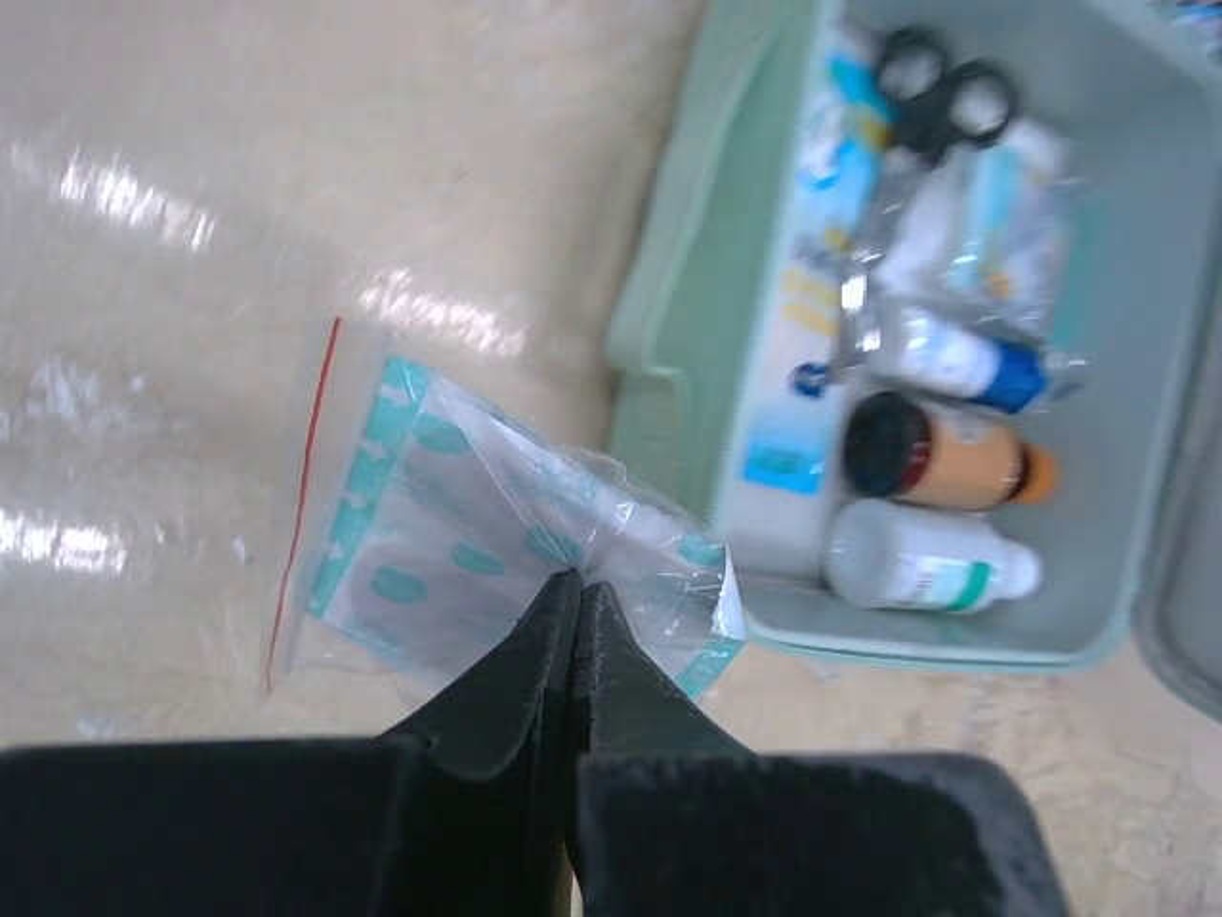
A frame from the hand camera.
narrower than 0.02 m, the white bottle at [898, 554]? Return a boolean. False
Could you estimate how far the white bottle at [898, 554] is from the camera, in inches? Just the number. 11.7
